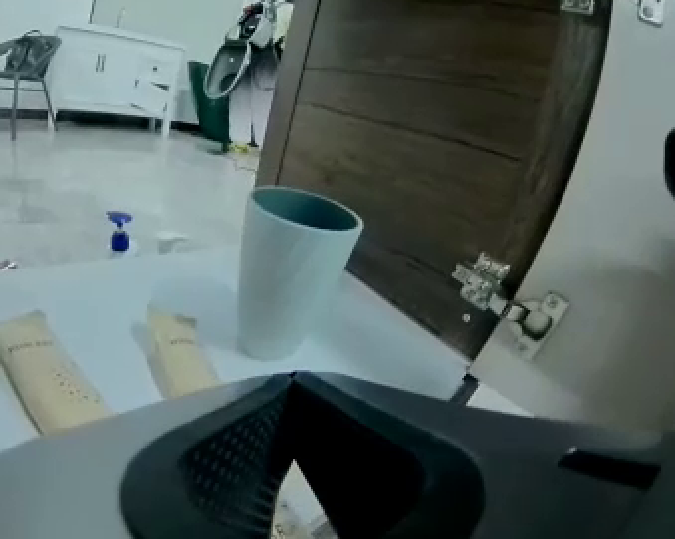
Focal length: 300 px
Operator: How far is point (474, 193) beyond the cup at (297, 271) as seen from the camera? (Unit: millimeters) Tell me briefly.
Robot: It's 98 mm farther away.
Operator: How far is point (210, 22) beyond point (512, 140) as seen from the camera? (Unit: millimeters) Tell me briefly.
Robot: It's 2032 mm farther away.
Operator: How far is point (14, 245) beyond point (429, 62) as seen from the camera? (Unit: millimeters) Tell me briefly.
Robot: It's 198 mm farther away.
